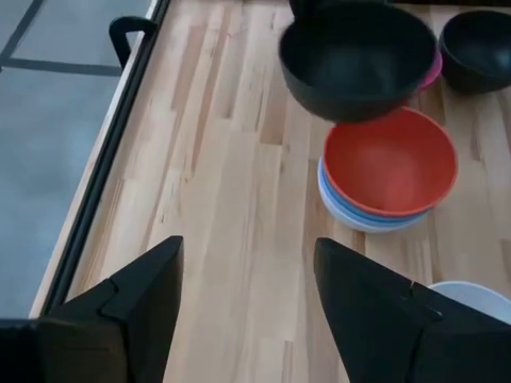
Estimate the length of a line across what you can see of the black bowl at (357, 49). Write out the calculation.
Actual size ≈ 14.2 cm
Opposite edges: (281, 62), (432, 62)
Apparent size = 432 - 281 = 151 px
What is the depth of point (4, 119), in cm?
180.2
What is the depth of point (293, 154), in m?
0.564
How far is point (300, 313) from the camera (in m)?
0.454
